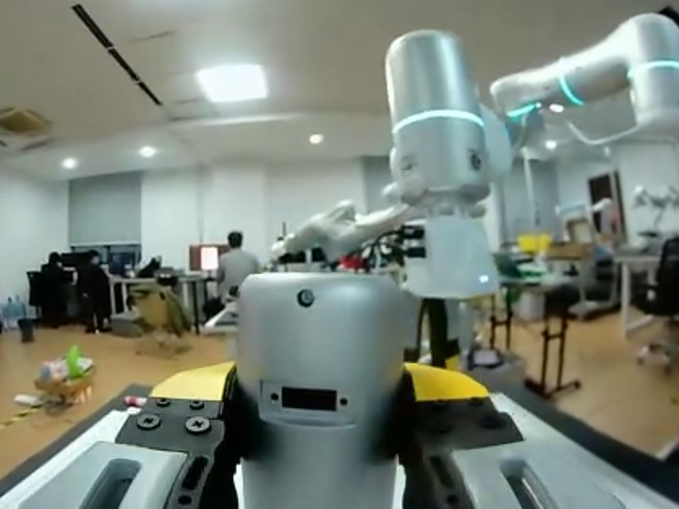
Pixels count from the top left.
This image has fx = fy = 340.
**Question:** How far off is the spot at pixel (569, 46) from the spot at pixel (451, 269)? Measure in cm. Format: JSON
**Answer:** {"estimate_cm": 324.6}

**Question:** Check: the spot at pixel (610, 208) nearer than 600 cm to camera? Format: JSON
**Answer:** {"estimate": true}

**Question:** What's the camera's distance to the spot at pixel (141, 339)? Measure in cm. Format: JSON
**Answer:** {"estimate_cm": 368.8}

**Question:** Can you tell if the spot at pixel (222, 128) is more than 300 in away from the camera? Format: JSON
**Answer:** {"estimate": false}

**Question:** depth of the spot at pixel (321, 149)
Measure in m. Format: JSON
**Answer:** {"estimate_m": 4.742}

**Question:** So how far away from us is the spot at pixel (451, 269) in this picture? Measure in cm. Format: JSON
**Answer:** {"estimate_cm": 29.8}

